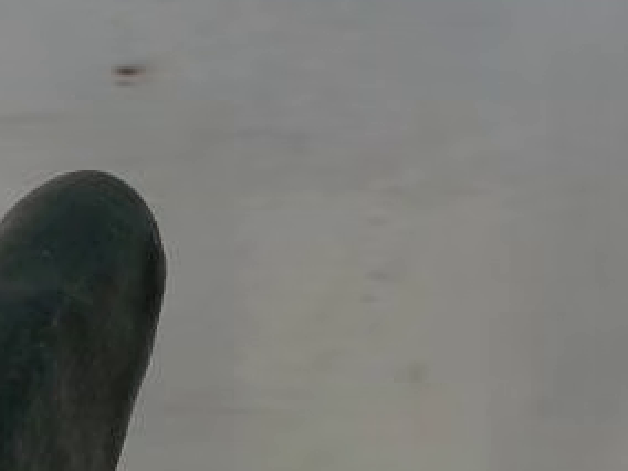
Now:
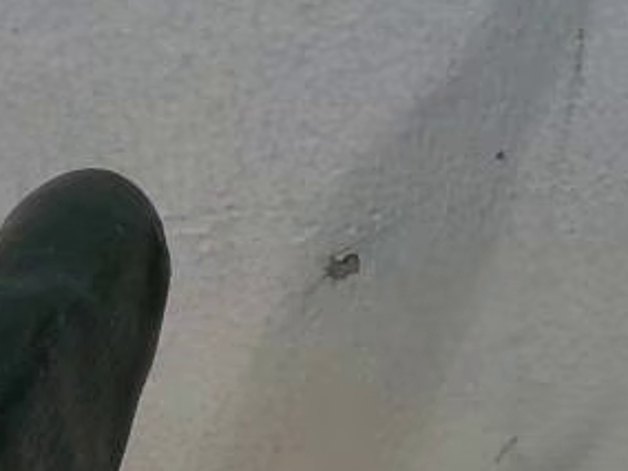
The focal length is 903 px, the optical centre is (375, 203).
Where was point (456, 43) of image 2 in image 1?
out of view
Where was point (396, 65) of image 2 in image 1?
out of view
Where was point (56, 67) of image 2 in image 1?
out of view
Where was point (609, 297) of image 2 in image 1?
out of view
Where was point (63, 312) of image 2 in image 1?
on the gripper
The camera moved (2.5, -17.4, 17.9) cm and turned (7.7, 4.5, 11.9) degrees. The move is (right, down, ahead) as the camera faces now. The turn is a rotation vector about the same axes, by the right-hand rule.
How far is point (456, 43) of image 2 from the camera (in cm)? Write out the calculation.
In image 1: out of view, so can't triangulate
Depth by eye ~ 17.4 cm
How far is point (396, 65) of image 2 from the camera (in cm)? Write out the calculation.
In image 1: out of view, so can't triangulate
Depth by eye ~ 17.3 cm
